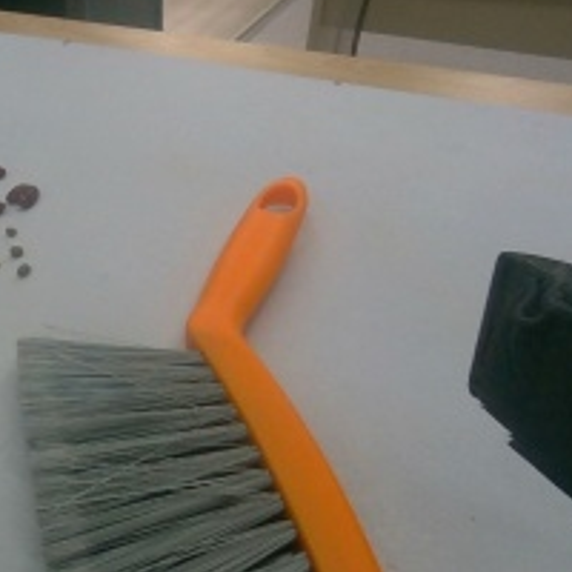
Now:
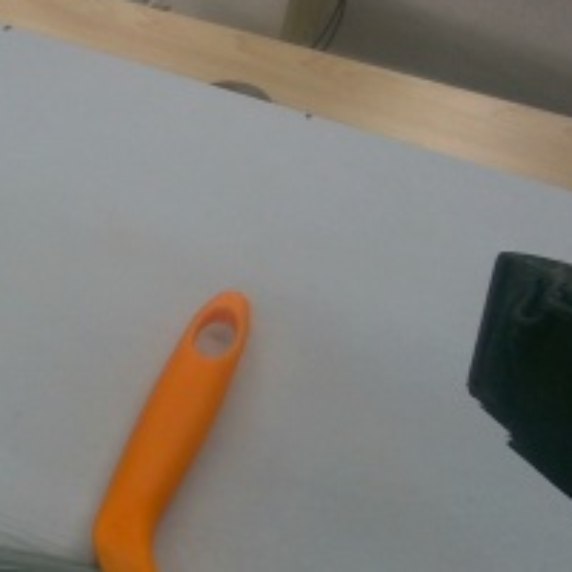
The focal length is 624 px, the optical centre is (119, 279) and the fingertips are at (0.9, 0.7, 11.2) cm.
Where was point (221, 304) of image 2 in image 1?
[282, 183]
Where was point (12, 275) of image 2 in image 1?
[90, 187]
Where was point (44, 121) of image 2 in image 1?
[105, 94]
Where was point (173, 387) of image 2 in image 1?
[247, 231]
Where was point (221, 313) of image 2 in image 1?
[282, 188]
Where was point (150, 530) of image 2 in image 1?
[242, 329]
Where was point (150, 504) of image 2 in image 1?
[240, 309]
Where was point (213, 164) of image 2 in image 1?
[256, 113]
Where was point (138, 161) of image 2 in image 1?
[190, 114]
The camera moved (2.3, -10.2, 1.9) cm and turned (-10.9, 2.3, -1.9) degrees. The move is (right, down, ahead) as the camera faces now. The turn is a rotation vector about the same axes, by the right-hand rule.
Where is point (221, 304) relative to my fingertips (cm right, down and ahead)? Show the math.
Match in image 1: (282, 183)
Lens distortion: small
With the camera's turn undone = (282, 183) rotated by (10.9, -2.3, 1.9) degrees = (268, 63)
Disparity in y = 63 - 304 = -241 px
Pixels from centre = 63 - 279 = -216 px
Depth = (focal length * move down - pixels from centre * move ahead) / disparity = (624 * (-10.2) - (-216) * 1.9) / (-241) = (-6364.8 - (-410.4)) / (-241) = -5954.4 / (-241) = 24.7 cm
Right of the camera = (x - centre x) * depth / focal length = (221 - 119) * 24.7 / 624 = 4.0 cm
Down from the camera = (y - centre y) * depth / focal length = (304 - 279) * 24.7 / 624 = 1.0 cm
From the fingertips = (right, down, depth) - fingertips = (4.0, 1.0, 24.7) - (0.9, 0.7, 11.2) = (3.1, 0.3, 13.5) cm
Would the fingertips close on that exact spot? no
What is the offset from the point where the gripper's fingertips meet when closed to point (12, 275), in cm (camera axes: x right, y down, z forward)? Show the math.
Match in image 1: (90, 187)
Lens distortion: small
With the camera's turn undone = (90, 187) rotated by (10.9, -2.3, 1.9) degrees = (68, 59)
Disparity in y = 59 - 275 = -216 px
Pixels from centre = 59 - 279 = -220 px
Depth = (focal length * move down - pixels from centre * move ahead) / disparity = (624 * (-10.2) - (-220) * 1.9) / (-216) = (-6364.8 - (-418)) / (-216) = -5946.8 / (-216) = 27.5 cm
Right of the camera = (x - centre x) * depth / focal length = (12 - 119) * 27.5 / 624 = -4.7 cm
Down from the camera = (y - centre y) * depth / focal length = (275 - 279) * 27.5 / 624 = -0.2 cm
From the fingertips = (right, down, depth) - fingertips = (-4.7, -0.2, 27.5) - (0.9, 0.7, 11.2) = (-5.6, -0.9, 16.3) cm
Would the fingertips close on that exact spot? no
